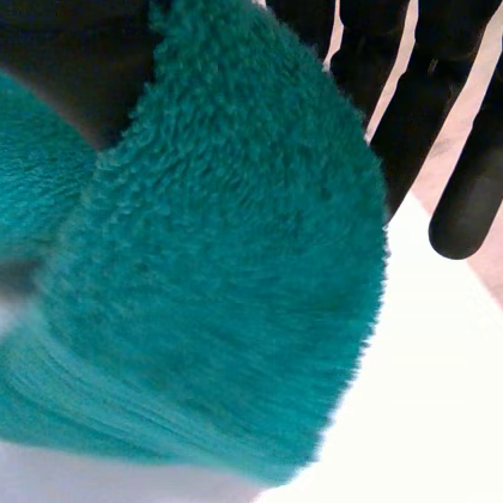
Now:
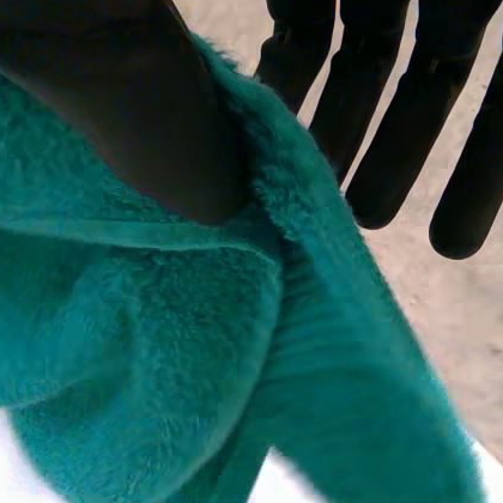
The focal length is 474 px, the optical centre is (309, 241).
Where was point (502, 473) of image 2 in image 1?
out of view
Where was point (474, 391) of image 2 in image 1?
out of view
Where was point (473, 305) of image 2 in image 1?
out of view
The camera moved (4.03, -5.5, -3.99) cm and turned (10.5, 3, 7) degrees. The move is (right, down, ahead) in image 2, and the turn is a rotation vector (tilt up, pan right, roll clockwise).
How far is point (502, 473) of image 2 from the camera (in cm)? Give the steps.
In image 1: out of view, so can't triangulate
Depth ≈ 59.0 cm
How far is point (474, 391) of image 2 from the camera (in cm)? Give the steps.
In image 1: out of view, so can't triangulate
Depth ≈ 61.6 cm
